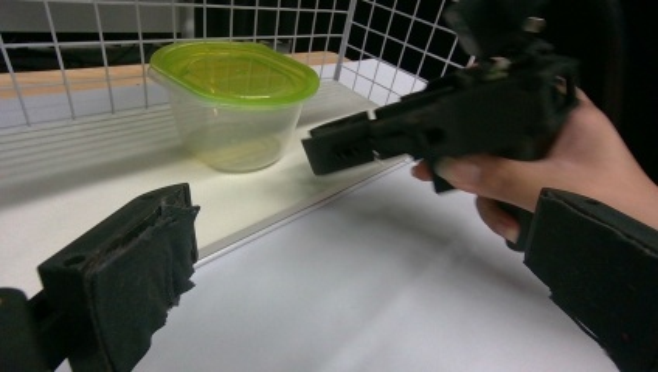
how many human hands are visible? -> just one
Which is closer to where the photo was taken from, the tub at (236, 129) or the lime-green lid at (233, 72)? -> the tub
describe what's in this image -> A clear plastic container with a green lid sits on a white shelf with wire mesh sides, while a hand holds a black gripper-like device nearby and two dark jaws show at the lower edges.
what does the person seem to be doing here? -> They seem to be using a hand-held gripper to reach for something on the rack.
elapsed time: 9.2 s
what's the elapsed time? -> The elapsed time is 9.2 s.
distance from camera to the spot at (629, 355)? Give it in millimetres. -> 66 mm
